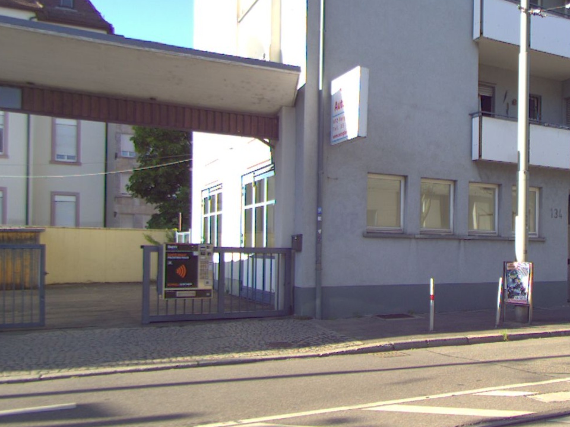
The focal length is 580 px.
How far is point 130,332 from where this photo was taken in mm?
10474

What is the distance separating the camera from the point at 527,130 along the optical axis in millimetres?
14067

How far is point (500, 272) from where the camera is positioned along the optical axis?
39.0 ft

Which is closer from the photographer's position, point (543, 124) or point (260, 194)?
point (543, 124)

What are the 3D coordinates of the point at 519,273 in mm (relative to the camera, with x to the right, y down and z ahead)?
(4894, 1189, 11565)

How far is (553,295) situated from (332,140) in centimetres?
745

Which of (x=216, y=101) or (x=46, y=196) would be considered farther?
(x=46, y=196)

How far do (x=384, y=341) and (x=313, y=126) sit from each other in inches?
193

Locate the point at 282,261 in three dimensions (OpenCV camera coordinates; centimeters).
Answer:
(-1, 98, 1259)

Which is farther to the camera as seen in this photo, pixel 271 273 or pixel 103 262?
pixel 103 262

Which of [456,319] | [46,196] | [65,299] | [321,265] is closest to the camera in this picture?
[456,319]

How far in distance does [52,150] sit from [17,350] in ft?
87.7

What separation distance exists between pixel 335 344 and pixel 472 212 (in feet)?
34.5

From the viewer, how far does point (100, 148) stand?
3449 cm

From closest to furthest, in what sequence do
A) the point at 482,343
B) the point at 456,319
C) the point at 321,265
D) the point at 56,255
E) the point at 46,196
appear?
the point at 482,343, the point at 456,319, the point at 321,265, the point at 56,255, the point at 46,196

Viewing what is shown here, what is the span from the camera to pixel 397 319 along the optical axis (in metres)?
11.6

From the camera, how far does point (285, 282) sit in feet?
41.6

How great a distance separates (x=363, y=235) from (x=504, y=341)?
4.20m

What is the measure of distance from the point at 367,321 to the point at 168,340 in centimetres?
385

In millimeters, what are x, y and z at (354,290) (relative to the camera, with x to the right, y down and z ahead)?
(1517, 1603, 12633)

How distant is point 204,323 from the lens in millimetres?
11100

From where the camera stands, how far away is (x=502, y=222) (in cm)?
1413

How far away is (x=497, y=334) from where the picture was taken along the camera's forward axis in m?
10.3
